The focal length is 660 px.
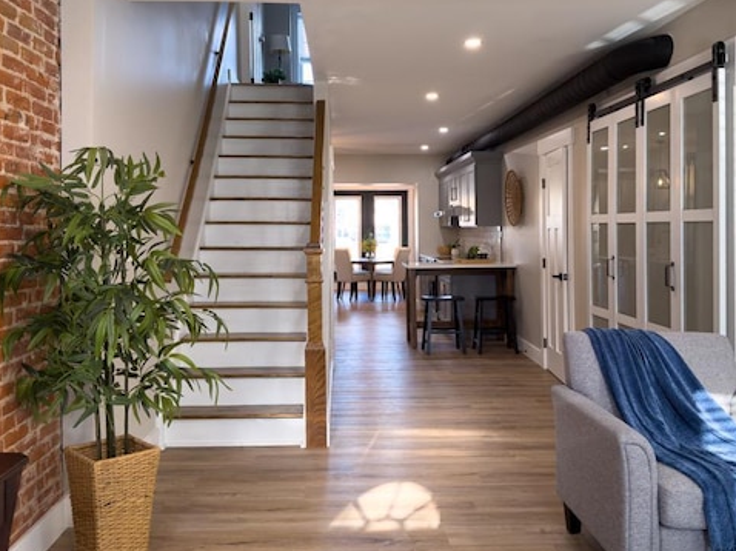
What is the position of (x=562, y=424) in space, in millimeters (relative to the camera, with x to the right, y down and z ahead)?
(834, 633, 2839)

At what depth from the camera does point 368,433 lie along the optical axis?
14.4 ft

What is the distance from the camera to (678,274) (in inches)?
147

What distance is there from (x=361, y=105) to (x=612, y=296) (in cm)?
310

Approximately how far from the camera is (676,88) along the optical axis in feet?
12.1

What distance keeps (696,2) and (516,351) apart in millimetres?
4415

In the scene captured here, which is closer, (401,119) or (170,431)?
(170,431)

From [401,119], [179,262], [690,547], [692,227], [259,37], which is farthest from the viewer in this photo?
[259,37]

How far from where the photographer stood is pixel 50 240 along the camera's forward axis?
259 cm

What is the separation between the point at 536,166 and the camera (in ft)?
21.8

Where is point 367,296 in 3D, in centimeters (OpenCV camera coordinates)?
(-1, 40, 1305)

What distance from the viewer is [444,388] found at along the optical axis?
557 cm

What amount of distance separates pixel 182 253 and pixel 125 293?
8.35 feet

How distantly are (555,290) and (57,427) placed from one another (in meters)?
4.42

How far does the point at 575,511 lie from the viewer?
2.77 meters

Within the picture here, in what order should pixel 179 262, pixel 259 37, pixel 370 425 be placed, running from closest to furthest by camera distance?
pixel 179 262 → pixel 370 425 → pixel 259 37

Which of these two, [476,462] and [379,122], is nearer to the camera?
[476,462]

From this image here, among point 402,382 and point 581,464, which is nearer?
point 581,464

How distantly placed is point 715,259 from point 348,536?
2261 mm

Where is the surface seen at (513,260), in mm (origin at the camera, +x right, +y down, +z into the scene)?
(1692, -173, 7627)

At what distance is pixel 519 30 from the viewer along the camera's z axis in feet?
13.0

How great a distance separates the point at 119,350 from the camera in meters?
2.65

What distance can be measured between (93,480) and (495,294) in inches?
234
